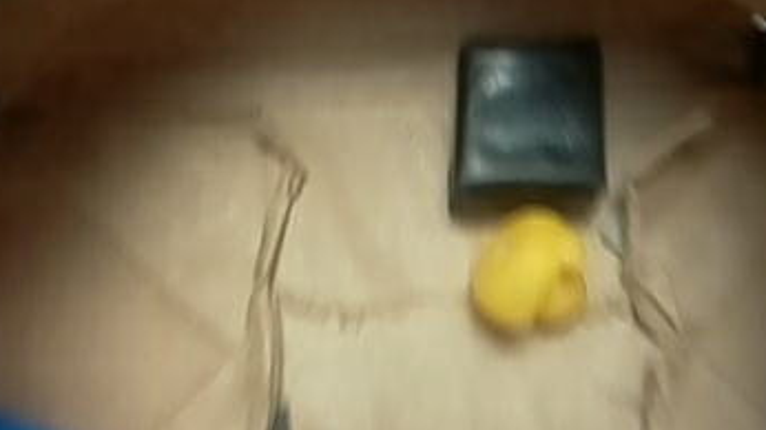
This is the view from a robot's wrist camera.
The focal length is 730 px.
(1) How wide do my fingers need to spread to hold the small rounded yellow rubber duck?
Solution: About 1.2 in across.
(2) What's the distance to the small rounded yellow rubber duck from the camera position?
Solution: About 7.6 in.
